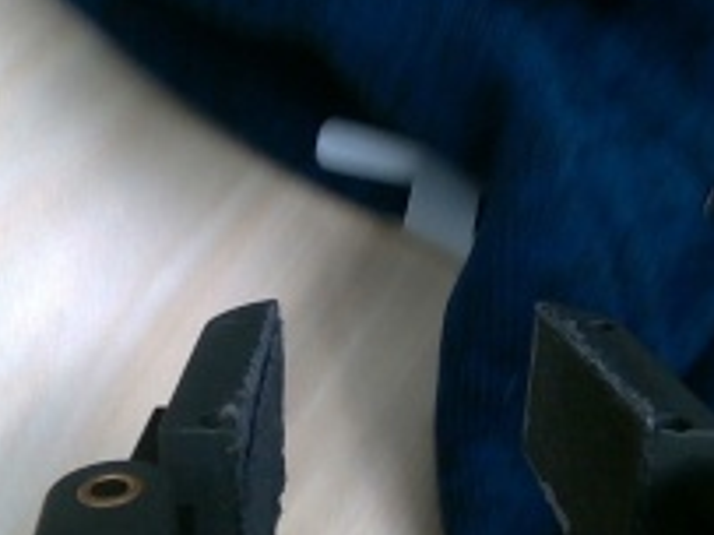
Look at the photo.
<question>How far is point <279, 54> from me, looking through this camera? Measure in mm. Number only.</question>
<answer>183</answer>
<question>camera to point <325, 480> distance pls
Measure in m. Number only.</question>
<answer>0.164</answer>
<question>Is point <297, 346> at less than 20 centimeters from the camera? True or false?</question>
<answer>True.</answer>
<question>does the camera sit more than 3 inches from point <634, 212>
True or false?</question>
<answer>True.</answer>
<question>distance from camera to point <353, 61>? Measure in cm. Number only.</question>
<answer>17.0</answer>
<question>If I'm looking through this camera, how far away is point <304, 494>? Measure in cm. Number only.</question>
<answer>16.2</answer>
